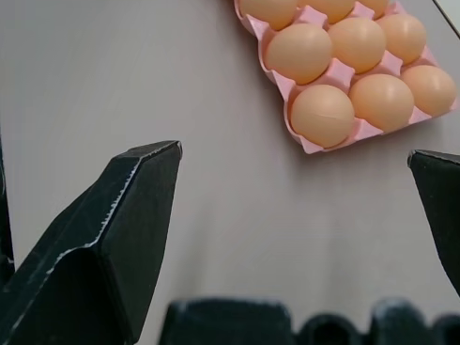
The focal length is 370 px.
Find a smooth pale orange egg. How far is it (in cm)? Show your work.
Position in the image: (358, 38)
Opposite edges: (350, 18), (367, 70)
Apparent size = sqrt((367 - 350)^2 + (70 - 18)^2) = 55 px
Actual size: about 3.8 cm
Depth = focal length * actual size / apparent size = 370 * 3.8 / 55 = 25.6 cm
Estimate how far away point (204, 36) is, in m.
0.269
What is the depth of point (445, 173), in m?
0.086
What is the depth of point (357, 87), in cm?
24.4
